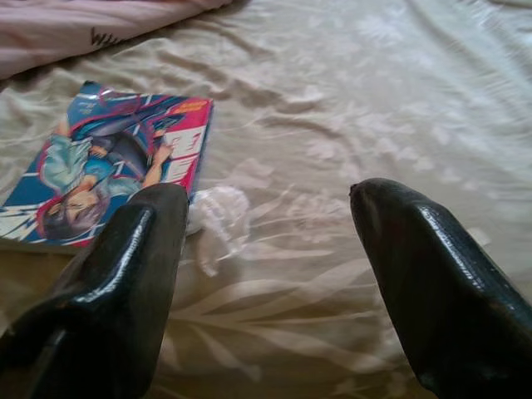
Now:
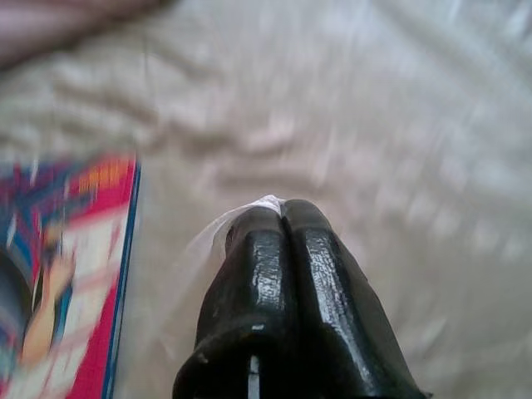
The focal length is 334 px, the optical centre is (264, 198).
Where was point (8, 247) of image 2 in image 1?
[134, 135]
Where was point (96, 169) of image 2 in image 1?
[186, 103]
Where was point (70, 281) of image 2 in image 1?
[169, 157]
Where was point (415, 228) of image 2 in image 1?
[401, 165]
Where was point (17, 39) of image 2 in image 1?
[139, 22]
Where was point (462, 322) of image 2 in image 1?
hidden
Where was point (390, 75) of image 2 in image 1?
[408, 66]
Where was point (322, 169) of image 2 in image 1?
[338, 122]
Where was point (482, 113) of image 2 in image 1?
[481, 99]
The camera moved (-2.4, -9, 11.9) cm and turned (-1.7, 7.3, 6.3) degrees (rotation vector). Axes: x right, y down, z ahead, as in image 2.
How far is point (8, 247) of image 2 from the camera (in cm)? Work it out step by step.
Match in image 1: (134, 135)
Lens distortion: small
Corrected for the turn = (134, 135) rotated by (1.7, -7.3, -6.3) degrees = (74, 139)
Parallax in y = 139 - 247 = -108 px
Pixels from centre = 139 - 198 = -59 px
Depth = (focal length × move down - pixels from centre × move ahead) / parallax = (334 × (-9) - (-59) × 11.9) / (-108) = (-3006 - (-702.1)) / (-108) = -2303.9 / (-108) = 21.3 cm
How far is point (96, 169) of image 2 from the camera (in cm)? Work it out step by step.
Match in image 1: (186, 103)
Lens distortion: small
Corrected for the turn = (186, 103) rotated by (1.7, -7.3, -6.3) degrees = (127, 100)
Parallax in y = 100 - 169 = -69 px
Pixels from centre = 100 - 198 = -98 px
Depth = (focal length × move down - pixels from centre × move ahead) / parallax = (334 × (-9) - (-98) × 11.9) / (-69) = (-3006 - (-1166.2)) / (-69) = -1839.8 / (-69) = 26.7 cm
